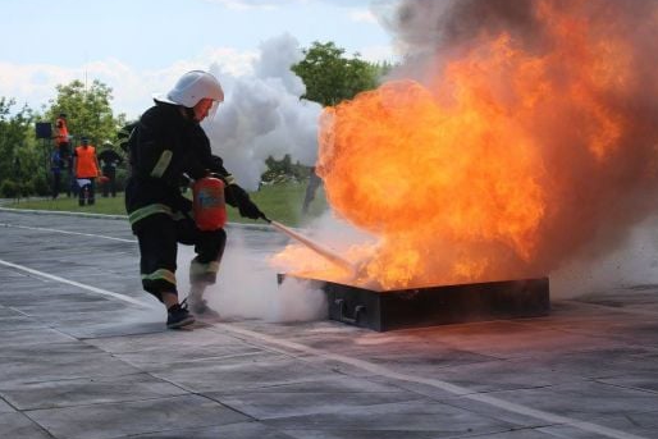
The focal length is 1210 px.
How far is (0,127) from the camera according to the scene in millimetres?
57661

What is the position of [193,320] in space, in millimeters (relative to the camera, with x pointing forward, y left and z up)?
(9784, 1094, -819)

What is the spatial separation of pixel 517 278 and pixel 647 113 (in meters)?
1.93

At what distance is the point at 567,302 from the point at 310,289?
2.28 m

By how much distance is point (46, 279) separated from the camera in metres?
14.6

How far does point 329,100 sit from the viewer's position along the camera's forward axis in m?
59.3

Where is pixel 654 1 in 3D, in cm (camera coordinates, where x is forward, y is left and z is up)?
(1061, -284, 190)

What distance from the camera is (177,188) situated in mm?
10196

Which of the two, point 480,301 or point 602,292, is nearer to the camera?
point 480,301

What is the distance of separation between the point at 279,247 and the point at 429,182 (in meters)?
8.93

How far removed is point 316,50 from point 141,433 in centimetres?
6037

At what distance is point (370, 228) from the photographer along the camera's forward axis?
10169mm

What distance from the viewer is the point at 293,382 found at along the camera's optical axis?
7.26 meters

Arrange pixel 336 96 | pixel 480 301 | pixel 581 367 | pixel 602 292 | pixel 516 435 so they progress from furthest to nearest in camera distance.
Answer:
pixel 336 96, pixel 602 292, pixel 480 301, pixel 581 367, pixel 516 435

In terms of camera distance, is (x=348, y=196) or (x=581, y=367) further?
(x=348, y=196)

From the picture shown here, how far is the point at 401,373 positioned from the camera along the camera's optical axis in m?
7.44

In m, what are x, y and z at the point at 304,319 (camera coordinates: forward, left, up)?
(10.08, 0.21, -0.83)

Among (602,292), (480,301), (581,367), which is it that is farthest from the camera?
(602,292)

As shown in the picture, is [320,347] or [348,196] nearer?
[320,347]

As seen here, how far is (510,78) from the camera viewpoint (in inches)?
395

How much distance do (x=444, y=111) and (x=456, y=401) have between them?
3.89m

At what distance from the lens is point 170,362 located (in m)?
8.14

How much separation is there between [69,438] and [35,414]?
0.68 metres
